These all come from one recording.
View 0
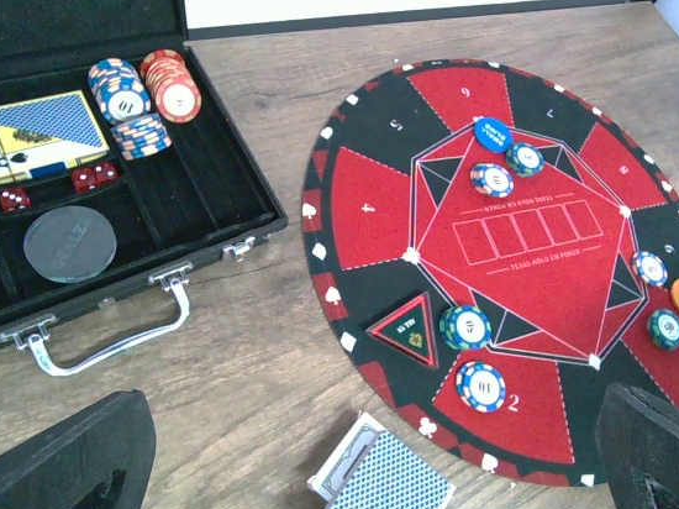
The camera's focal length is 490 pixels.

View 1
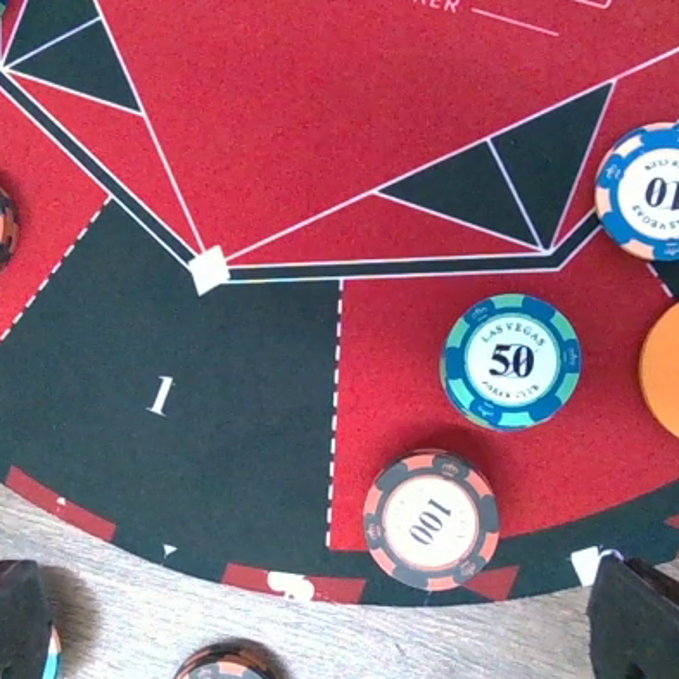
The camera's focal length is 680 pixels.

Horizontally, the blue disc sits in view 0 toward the right.
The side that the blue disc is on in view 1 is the right.
